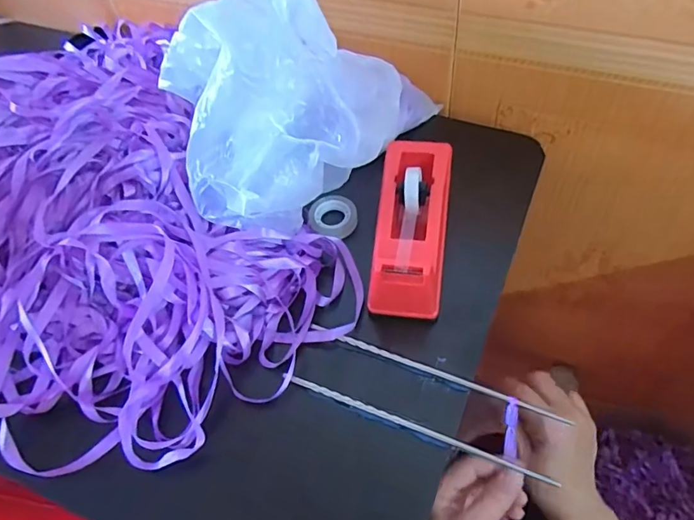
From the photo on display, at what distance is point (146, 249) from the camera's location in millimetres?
440

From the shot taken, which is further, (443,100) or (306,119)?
(443,100)

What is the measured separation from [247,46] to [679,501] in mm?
1035

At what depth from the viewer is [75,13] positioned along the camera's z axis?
918 millimetres

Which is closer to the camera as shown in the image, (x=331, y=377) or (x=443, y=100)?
(x=331, y=377)

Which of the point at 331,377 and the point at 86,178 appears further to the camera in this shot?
the point at 86,178

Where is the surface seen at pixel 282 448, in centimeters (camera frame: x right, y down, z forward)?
(-5.0, 14.7, 38.6)

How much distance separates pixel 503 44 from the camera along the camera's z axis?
20.44 inches

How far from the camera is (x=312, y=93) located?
1.302 ft

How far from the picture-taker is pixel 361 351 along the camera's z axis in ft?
1.380

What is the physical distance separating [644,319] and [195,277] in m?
0.695

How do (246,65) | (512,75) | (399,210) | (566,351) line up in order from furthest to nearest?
(566,351) > (512,75) > (399,210) > (246,65)

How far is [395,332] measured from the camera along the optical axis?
17.26 inches

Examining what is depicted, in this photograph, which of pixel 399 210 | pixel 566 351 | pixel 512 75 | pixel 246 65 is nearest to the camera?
pixel 246 65

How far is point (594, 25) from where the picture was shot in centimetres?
46.7

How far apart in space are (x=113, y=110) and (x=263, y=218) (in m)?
0.196

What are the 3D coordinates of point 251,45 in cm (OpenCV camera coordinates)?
(-7.0, -15.8, 38.5)

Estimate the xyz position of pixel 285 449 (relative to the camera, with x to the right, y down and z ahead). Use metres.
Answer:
(-0.048, 0.147, 0.386)

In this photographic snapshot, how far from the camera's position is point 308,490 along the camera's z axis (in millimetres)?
366

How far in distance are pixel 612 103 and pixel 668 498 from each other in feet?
2.528

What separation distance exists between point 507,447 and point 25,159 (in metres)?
0.479

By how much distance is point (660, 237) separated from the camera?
628mm

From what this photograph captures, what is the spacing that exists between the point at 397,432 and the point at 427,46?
406 mm
